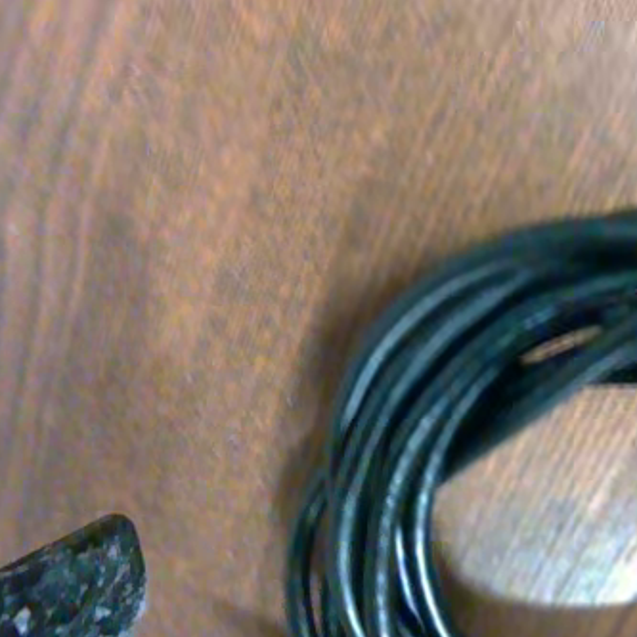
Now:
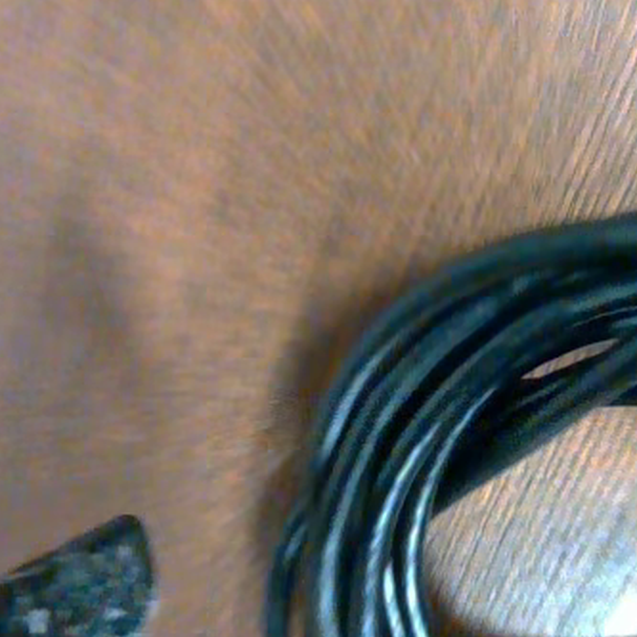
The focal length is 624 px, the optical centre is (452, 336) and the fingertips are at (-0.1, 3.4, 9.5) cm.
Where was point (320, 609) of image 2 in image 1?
[337, 569]
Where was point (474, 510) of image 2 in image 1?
[479, 481]
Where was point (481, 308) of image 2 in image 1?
[486, 296]
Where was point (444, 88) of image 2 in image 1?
[456, 96]
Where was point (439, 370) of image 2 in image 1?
[447, 351]
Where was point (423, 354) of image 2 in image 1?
[433, 337]
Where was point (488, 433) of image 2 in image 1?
[489, 409]
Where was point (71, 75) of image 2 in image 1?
[118, 79]
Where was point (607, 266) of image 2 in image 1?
[599, 259]
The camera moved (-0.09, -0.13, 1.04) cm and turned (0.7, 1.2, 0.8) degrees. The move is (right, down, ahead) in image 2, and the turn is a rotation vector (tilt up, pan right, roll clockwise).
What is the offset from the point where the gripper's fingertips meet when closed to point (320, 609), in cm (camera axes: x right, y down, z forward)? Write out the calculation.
In image 1: (337, 569)
Lens distortion: small
With the camera's turn undone = (337, 569) rotated by (-0.7, -1.2, -0.8) degrees = (326, 580)
Disparity in y = 580 - 609 = -29 px
Pixels from centre = 580 - 336 = 244 px
Depth = (focal length * move down - pixels from centre * move ahead) / disparity = (624 * (-0.13) - 244 * 1.04) / (-29) = (-81.12 - 253.76) / (-29) = -334.88 / (-29) = 11.5 cm
Right of the camera = (x - centre x) * depth / focal length = (320 - 452) * 11.5 / 624 = -2.4 cm
Down from the camera = (y - centre y) * depth / focal length = (609 - 336) * 11.5 / 624 = 5.0 cm
Offset = (right, down, depth) - fingertips = (-2.4, 5.0, 11.5) - (-0.1, 3.4, 9.5) = (-2.3, 1.6, 2.0) cm
Between the fingers? no
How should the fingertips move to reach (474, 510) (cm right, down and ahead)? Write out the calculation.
In image 1: (479, 481)
Lens distortion: small
With the camera's turn undone = (479, 481) rotated by (-0.7, -1.2, -0.8) degrees = (468, 489)
Disparity in y = 489 - 510 = -21 px
Pixels from centre = 489 - 336 = 153 px
Depth = (focal length * move down - pixels from centre * move ahead) / disparity = (624 * (-0.13) - 153 * 1.04) / (-21) = (-81.12 - 159.12) / (-21) = -240.24 / (-21) = 11.4 cm
Right of the camera = (x - centre x) * depth / focal length = (474 - 452) * 11.4 / 624 = 0.4 cm
Down from the camera = (y - centre y) * depth / focal length = (510 - 336) * 11.4 / 624 = 3.2 cm
Offset = (right, down, depth) - fingertips = (0.4, 3.2, 11.4) - (-0.1, 3.4, 9.5) = (0.5, -0.2, 1.9) cm
Between the fingers? no
